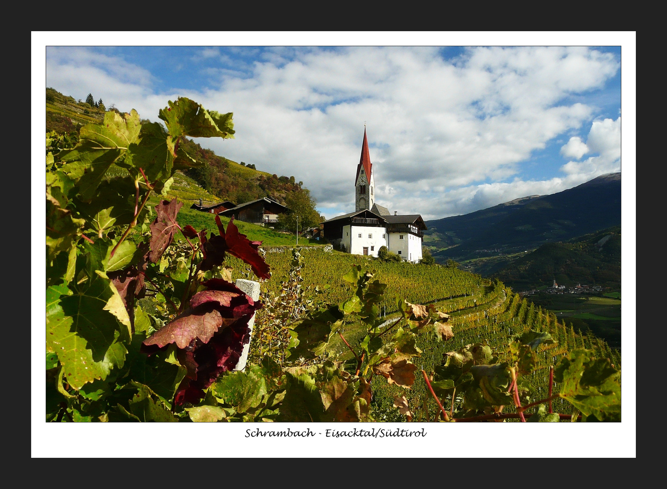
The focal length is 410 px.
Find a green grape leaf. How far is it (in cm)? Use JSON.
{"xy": [85, 331], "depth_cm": 50.7}
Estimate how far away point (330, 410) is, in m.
0.512
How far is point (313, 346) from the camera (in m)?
0.532
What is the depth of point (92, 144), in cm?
50.9
